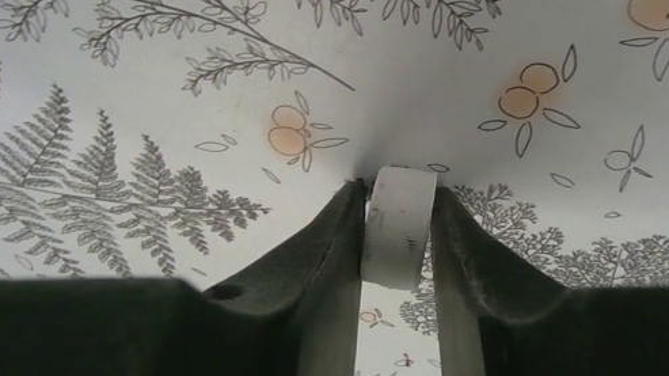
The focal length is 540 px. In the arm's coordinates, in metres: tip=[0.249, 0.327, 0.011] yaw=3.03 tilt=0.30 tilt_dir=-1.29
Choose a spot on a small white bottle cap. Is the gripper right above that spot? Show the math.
Small white bottle cap: pixel (398, 228)
Spot straight below the gripper: (396, 195)
Offset right in the picture: about 0.001 m
Offset up in the picture: about -0.001 m
Picture right, in the arm's axes = (cos(yaw), sin(yaw)) = (cos(3.03), sin(3.03)) = (-0.994, 0.111)
Picture up, in the arm's axes = (-sin(yaw), cos(yaw)) = (-0.111, -0.994)
Move = offset right * picture right + offset up * picture up = 0.001 * (-0.994, 0.111) + (-0.001) * (-0.111, -0.994) = (-0.001, 0.001) m
Goal = tip + move = (0.249, 0.327) + (-0.001, 0.001) = (0.248, 0.328) m
Distance to move = sqrt((-0.001)^2 + 0.001^2) = 0.001 m
Lined up (within 0.02 m)? 0.001 < 0.02, so yes
